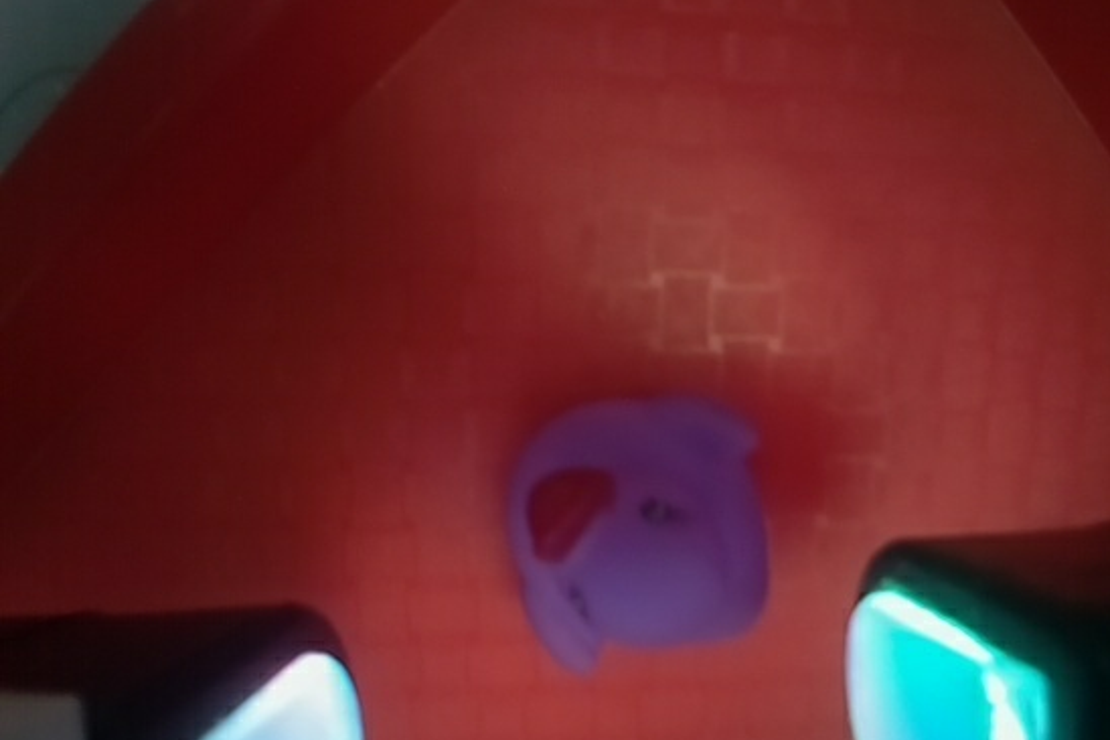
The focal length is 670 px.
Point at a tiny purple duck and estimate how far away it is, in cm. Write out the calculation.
Pixel: (645, 546)
Endpoints: (625, 402), (648, 647)
Size in the image = sqrt((648 - 625)**2 + (647 - 402)**2) = 246 px
Actual size ~ 2.9 cm
Depth = focal length * actual size / size in the image = 670 * 2.9 / 246 = 7.9 cm
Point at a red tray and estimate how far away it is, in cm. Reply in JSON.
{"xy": [851, 155], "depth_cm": 8.9}
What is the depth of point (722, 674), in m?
0.098
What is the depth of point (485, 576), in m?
0.091
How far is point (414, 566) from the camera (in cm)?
9.0
